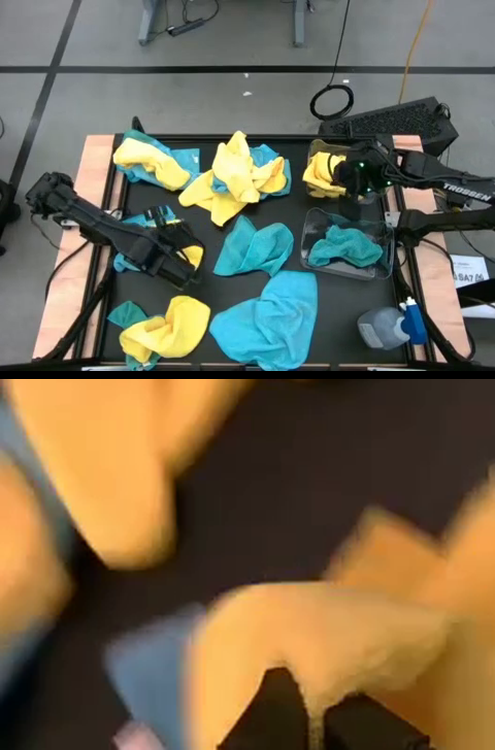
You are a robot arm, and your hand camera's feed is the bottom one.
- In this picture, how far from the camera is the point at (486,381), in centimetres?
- 25 cm.
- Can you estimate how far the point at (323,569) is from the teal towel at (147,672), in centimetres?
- 11 cm.
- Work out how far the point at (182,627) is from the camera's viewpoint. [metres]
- 0.31 m.
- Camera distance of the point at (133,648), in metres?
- 0.32 m.
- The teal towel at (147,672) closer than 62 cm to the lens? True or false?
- True.
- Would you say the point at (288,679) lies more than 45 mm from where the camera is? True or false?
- True.
